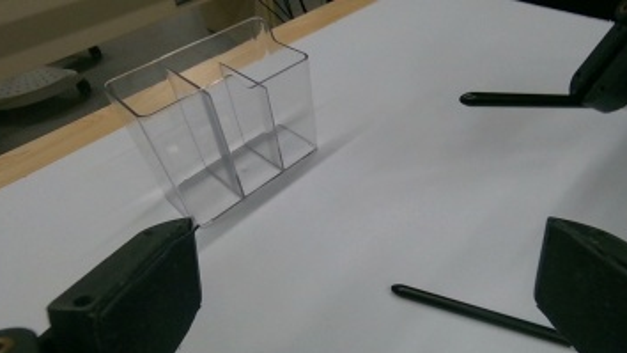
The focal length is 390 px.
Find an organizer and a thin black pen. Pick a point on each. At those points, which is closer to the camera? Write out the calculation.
Organizer: pixel (213, 107), depth ≈ 23.7 cm
Thin black pen: pixel (539, 332), depth ≈ 21.3 cm
Depths: 21.3 < 23.7
Answer: thin black pen
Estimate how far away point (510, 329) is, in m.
0.22
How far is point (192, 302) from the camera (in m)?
0.09
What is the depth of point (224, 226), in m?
0.29
